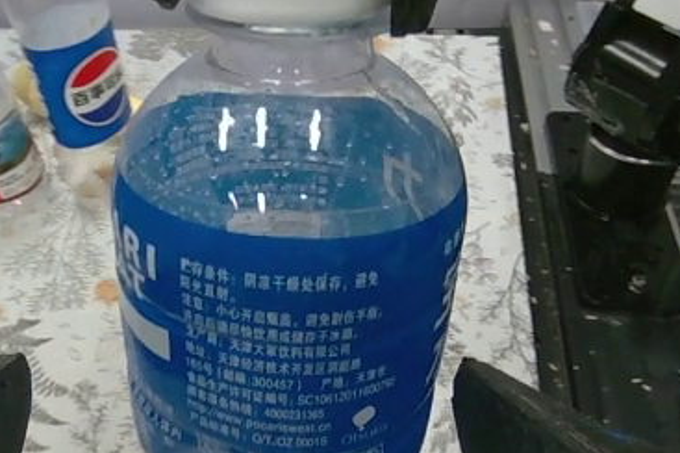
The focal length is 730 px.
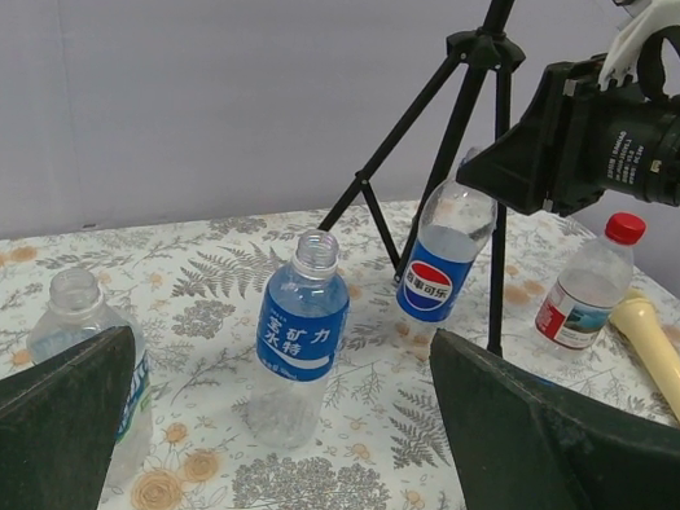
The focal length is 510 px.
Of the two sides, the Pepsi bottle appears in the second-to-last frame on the left.
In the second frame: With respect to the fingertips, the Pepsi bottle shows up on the right side of the frame.
